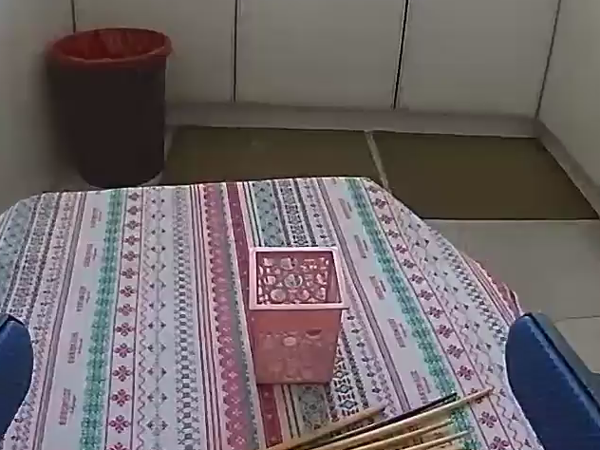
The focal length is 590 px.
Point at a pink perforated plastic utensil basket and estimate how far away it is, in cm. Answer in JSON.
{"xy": [290, 345], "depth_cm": 46.7}
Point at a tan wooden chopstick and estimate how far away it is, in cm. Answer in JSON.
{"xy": [332, 426], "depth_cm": 44.7}
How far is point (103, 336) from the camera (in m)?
0.532
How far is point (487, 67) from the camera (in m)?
1.421
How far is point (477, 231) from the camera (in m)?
1.169
